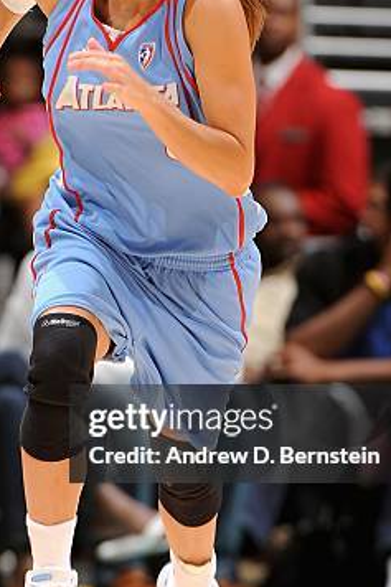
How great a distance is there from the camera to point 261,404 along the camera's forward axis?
29.8 ft

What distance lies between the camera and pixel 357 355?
54.1 feet

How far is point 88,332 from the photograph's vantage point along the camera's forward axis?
793cm

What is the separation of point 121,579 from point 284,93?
315 centimetres

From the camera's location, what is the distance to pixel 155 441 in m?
8.66

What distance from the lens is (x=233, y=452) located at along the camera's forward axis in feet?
28.9

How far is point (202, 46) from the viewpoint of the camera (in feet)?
26.2

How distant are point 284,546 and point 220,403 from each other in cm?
851

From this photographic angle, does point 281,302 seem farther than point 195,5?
Yes

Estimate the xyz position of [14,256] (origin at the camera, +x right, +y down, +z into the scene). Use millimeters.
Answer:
(-837, -171, 18444)

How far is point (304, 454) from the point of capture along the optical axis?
9.06m

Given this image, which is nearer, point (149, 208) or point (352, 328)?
point (149, 208)

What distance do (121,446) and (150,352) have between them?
352 mm

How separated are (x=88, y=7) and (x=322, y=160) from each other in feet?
32.9

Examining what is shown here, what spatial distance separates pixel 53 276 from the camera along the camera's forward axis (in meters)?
8.17

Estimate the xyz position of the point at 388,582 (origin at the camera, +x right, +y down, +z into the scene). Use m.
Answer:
(0.78, 1.16, 16.11)

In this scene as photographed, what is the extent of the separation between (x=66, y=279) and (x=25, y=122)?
1132 centimetres

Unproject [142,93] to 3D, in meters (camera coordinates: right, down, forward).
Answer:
(-0.10, -0.37, 7.44)

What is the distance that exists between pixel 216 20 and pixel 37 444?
919 mm

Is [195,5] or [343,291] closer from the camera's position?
[195,5]

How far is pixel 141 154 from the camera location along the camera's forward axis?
8.26m
